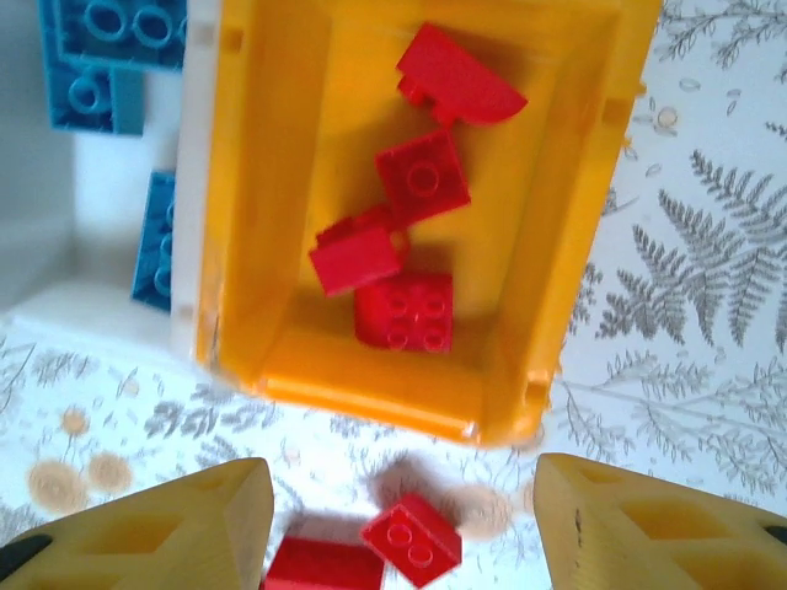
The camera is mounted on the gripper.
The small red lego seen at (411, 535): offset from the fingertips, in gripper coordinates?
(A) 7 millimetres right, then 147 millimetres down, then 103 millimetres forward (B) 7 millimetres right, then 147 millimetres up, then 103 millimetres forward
A
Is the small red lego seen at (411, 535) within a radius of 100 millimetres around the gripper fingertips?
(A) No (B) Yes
A
